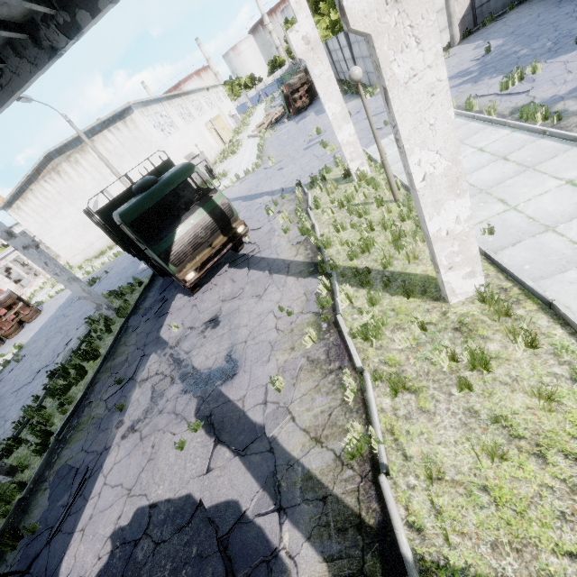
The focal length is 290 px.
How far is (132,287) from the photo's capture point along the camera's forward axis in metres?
14.9

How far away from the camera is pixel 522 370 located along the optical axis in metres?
3.79

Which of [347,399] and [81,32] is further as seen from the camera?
[81,32]

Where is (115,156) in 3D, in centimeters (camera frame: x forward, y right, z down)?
(2473, -1480, -1132)

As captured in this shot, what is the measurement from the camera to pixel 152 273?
15211mm

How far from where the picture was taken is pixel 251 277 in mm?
9547

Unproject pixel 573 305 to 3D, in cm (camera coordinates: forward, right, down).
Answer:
(396, 391, 23)

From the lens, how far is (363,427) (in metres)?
4.30

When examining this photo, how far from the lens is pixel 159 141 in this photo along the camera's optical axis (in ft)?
80.0

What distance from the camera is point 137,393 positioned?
8086mm

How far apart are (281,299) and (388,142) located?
8.54 meters

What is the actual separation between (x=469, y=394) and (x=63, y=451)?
10.00 m

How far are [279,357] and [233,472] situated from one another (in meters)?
2.25

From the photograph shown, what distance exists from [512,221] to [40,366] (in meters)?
19.5

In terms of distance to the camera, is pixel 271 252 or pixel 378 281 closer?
pixel 378 281

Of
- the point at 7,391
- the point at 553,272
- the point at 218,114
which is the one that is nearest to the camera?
the point at 553,272

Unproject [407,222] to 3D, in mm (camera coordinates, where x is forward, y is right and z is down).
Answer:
(7336, 3015, -1685)

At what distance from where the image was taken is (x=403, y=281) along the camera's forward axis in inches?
214

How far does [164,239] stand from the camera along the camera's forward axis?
28.1ft

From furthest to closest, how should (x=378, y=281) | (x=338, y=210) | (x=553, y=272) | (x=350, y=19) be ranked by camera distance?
1. (x=338, y=210)
2. (x=378, y=281)
3. (x=553, y=272)
4. (x=350, y=19)

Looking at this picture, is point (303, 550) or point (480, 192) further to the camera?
point (480, 192)

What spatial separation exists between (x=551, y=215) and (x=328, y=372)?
499 centimetres

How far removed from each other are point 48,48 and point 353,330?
36.7 feet
